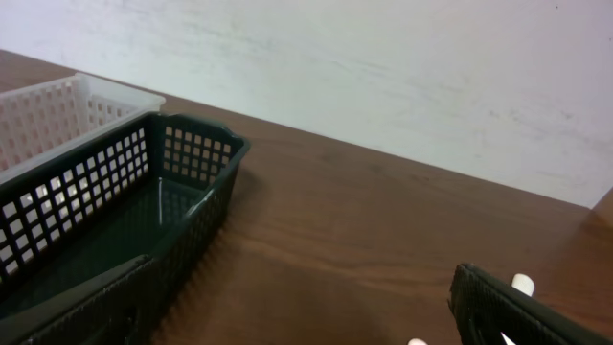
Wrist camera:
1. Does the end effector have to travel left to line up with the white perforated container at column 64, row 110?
Yes
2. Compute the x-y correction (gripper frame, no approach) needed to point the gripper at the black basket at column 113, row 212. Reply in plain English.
Move 199 millimeters to the left and 101 millimeters down.
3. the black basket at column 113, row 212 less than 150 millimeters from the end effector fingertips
No
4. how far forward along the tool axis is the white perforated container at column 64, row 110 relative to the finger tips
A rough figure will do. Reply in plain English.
284 millimeters.
